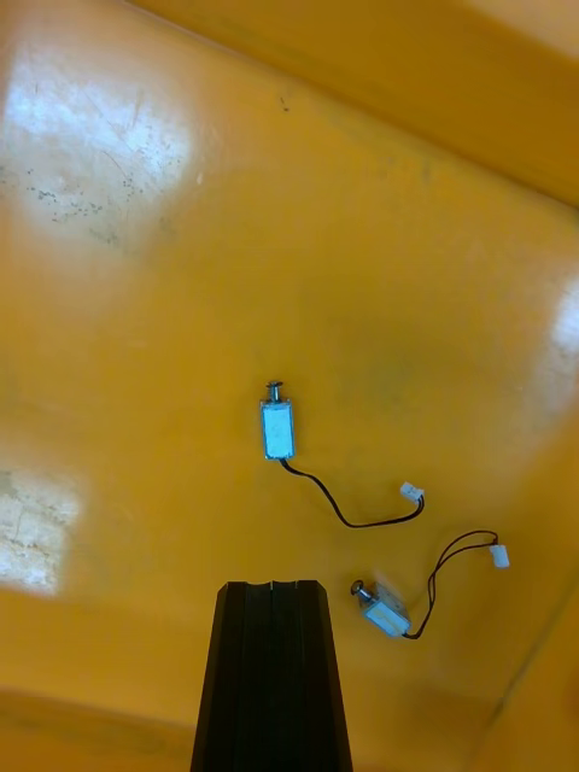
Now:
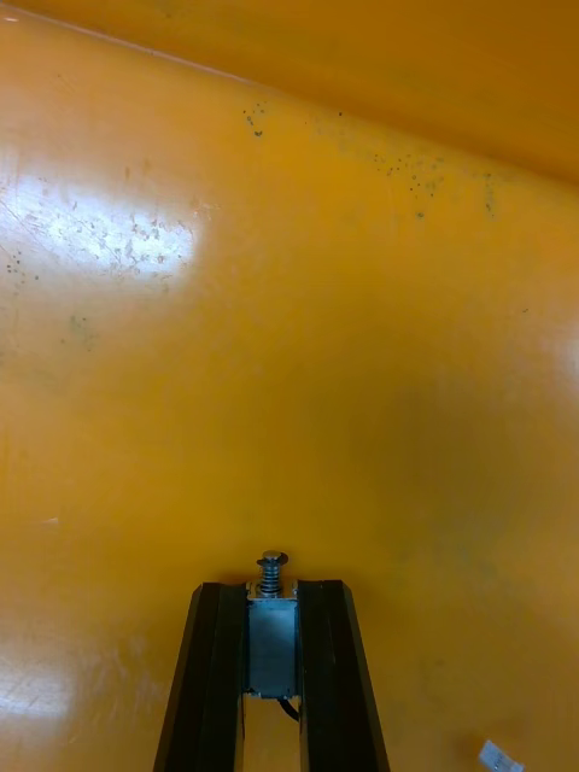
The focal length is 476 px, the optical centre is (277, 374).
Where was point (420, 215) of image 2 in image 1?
[382, 175]
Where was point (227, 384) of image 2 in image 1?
[253, 270]
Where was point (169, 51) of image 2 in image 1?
[236, 49]
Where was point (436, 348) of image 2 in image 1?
[381, 260]
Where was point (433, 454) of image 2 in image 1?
[372, 326]
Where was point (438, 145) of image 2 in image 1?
[399, 130]
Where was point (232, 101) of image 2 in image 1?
[272, 87]
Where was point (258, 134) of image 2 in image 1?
[287, 111]
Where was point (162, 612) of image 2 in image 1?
[201, 405]
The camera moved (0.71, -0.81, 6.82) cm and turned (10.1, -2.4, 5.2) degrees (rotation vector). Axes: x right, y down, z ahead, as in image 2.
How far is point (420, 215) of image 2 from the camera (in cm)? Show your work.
In image 1: (382, 175)
Lens distortion: small
Corrected for the turn = (382, 175) rotated by (-10.1, 2.4, -5.2) degrees = (383, 257)
Parallax in y = 257 - 215 = 42 px
Pixels from centre = 257 - 374 = -117 px
Depth = (focal length * move down - pixels from centre * move ahead) / parallax = (476 * (-0.81) - (-117) * 6.82) / 42 = (-385.56 - (-797.94)) / 42 = 412.38 / 42 = 9.8 cm
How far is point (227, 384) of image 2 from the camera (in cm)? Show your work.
In image 1: (253, 270)
Lens distortion: small
Corrected for the turn = (253, 270) rotated by (-10.1, 2.4, -5.2) degrees = (268, 357)
Parallax in x = 268 - 227 = 41 px
Pixels from centre = 268 - 277 = -9 px
Depth = (focal length * move right - pixels from centre * move ahead) / parallax = (476 * 0.71 - (-9) * 6.82) / 41 = (337.96 - (-61.38)) / 41 = 399.34 / 41 = 9.7 cm
